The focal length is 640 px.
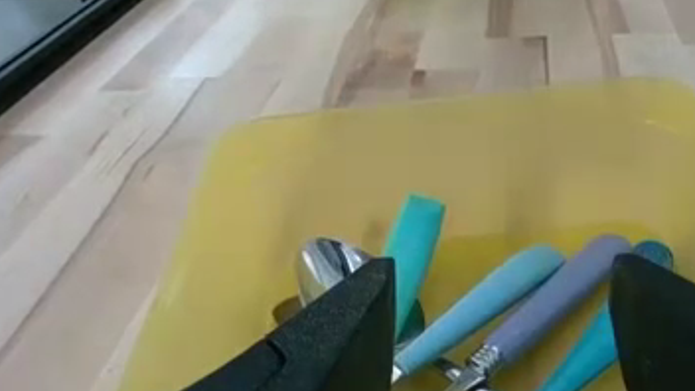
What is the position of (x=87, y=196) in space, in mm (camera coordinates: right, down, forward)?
(-137, 0, 369)

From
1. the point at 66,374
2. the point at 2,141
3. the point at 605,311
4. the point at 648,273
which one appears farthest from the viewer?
the point at 2,141

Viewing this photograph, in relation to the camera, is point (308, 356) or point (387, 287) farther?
point (387, 287)

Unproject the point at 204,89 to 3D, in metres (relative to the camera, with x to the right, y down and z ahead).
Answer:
(-0.095, -0.072, 0.450)

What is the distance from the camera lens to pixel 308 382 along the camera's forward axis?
6.7 centimetres

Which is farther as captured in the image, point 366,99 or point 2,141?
point 2,141

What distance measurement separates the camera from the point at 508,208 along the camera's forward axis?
0.265m

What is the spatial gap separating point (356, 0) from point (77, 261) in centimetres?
31.5

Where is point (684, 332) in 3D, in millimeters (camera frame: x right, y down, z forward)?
(41, 17, 73)

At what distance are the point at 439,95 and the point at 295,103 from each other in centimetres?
9.2

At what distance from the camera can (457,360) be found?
0.231 m

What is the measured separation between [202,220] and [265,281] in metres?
0.056

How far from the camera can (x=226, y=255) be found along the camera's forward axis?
24.2 cm

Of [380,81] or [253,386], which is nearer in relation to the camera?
[253,386]

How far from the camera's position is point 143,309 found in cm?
29.1

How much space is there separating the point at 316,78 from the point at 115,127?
13.0cm

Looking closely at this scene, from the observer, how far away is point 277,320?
268 mm

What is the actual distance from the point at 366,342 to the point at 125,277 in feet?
0.816

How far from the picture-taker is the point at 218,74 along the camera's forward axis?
467mm

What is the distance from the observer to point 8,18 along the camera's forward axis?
11.012 feet

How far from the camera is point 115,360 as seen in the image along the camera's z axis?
0.888 feet

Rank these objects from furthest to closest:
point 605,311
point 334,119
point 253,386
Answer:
1. point 334,119
2. point 605,311
3. point 253,386

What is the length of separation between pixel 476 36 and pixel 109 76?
269 mm
